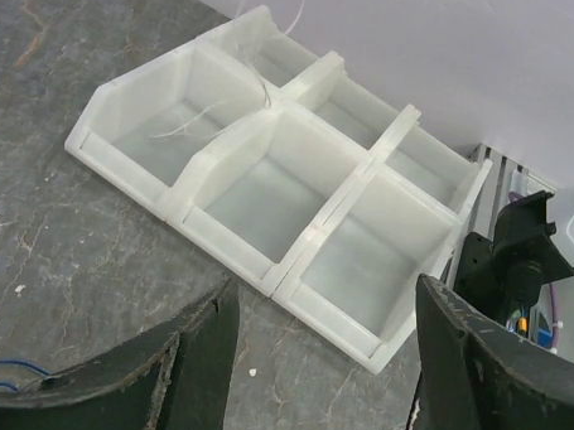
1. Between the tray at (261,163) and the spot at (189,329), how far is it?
approx. 0.488 m
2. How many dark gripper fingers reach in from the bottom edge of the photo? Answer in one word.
Two
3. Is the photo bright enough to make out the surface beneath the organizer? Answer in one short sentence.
Yes, the lighting is bright enough to see the speckled surface clearly.
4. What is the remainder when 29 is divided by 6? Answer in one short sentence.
The remainder is 5.
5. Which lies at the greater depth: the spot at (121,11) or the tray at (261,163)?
the spot at (121,11)
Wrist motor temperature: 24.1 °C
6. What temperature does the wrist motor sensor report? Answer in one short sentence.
The wrist motor sensor reports 24.1 °C.
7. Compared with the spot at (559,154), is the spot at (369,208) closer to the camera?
yes
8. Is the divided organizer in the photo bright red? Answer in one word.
No
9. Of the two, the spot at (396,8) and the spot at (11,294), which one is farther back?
the spot at (396,8)
